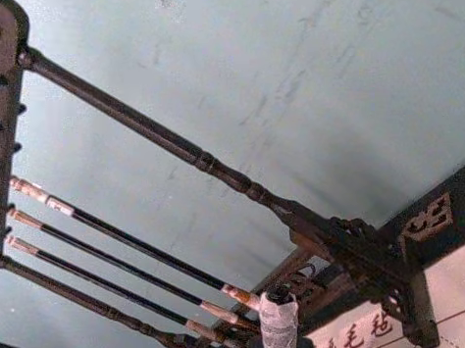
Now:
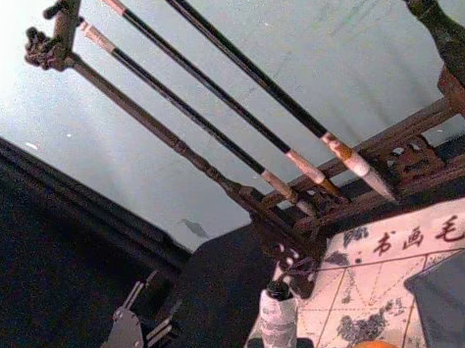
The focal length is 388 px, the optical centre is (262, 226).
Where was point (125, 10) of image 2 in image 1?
[41, 225]
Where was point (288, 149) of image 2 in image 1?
[201, 301]
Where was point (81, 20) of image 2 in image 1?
[10, 230]
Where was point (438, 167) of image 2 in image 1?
[319, 292]
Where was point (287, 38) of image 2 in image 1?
[190, 204]
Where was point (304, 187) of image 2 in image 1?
[226, 327]
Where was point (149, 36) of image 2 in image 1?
[65, 240]
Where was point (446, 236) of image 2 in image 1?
[351, 344]
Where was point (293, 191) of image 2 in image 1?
[218, 332]
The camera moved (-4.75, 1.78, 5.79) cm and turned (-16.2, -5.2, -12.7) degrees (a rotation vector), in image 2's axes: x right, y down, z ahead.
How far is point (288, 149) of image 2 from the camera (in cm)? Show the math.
In image 1: (201, 301)
Lens distortion: small
Corrected for the turn = (201, 301) rotated by (16.2, 5.2, 12.7) degrees = (234, 180)
Disparity in x = 234 - 288 = -54 px
Pixels from centre = 234 - 262 = -28 px
Depth = (focal length * move right - pixels from centre * move ahead) / disparity = (388 * (-4.75) - (-28) * 5.79) / (-54) = (-1843 - (-162.12)) / (-54) = -1680.88 / (-54) = 31.1 cm
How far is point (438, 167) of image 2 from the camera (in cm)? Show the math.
In image 1: (319, 292)
Lens distortion: small
Corrected for the turn = (319, 292) rotated by (16.2, 5.2, 12.7) degrees = (351, 197)
Disparity in x = 351 - 438 = -87 px
Pixels from centre = 351 - 262 = 89 px
Depth = (focal length * move right - pixels from centre * move ahead) / disparity = (388 * (-4.75) - 89 * 5.79) / (-87) = (-1843 - 515.31) / (-87) = -2358.31 / (-87) = 27.1 cm
